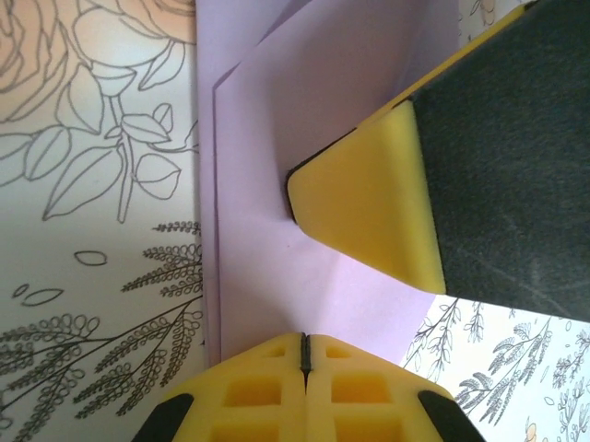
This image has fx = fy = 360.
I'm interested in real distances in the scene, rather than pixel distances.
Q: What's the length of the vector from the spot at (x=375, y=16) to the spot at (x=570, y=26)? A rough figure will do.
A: 0.07 m
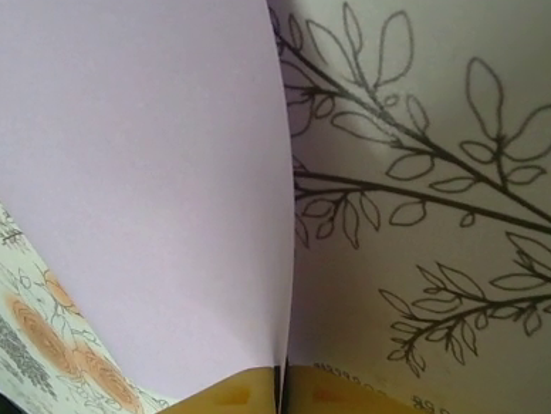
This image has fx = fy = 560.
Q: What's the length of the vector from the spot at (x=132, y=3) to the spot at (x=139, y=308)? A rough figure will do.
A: 0.08 m
